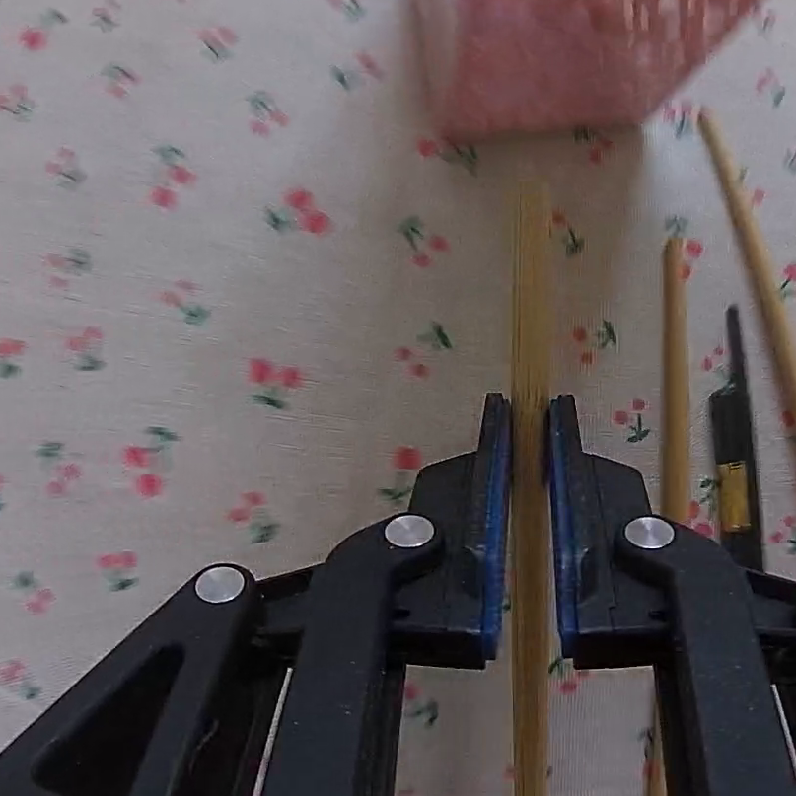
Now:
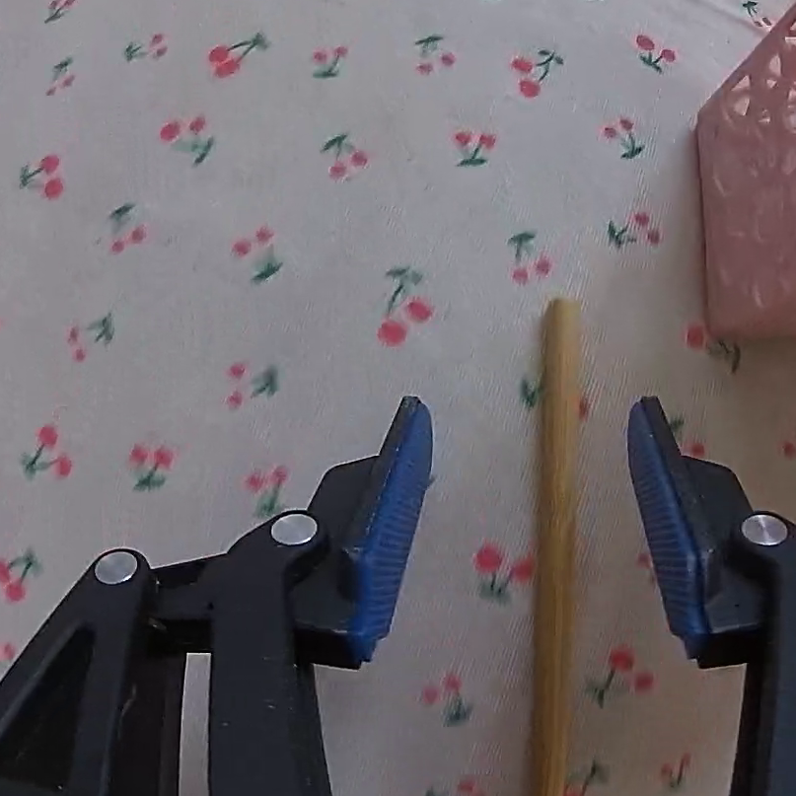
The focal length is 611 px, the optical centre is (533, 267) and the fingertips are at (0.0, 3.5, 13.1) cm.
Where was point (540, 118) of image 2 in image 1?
[273, 10]
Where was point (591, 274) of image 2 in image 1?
[323, 117]
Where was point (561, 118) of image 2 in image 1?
[291, 4]
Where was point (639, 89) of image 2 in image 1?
out of view
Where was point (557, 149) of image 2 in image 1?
[289, 28]
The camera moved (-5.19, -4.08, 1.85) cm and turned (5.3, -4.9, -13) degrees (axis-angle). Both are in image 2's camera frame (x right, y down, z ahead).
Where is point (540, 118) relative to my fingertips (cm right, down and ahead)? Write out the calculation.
Same point in image 1: (273, 10)
Lens distortion: too large to triangulate
Depth ≈ 16.6 cm
Right of the camera = (x - centre x) · depth / focal length = (540 - 533) · 16.6 / 611 = 0.2 cm
Down from the camera = (y - centre y) · depth / focal length = (118 - 267) · 16.6 / 611 = -4.0 cm
Offset = (right, down, depth) - fingertips = (0.2, -4.0, 16.6) - (0.0, 3.5, 13.1) = (0.2, -7.5, 3.5) cm
Between the fingers? no
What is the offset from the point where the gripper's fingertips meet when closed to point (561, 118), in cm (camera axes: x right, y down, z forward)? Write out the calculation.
Same point in image 1: (291, 4)
Lens distortion: too large to triangulate
Depth ≈ 16.8 cm
Right of the camera = (x - centre x) · depth / focal length = (561 - 533) · 16.8 / 611 = 0.8 cm
Down from the camera = (y - centre y) · depth / focal length = (118 - 267) · 16.8 / 611 = -4.1 cm
Offset = (right, down, depth) - fingertips = (0.8, -4.1, 16.8) - (0.0, 3.5, 13.1) = (0.8, -7.6, 3.7) cm
Between the fingers? no
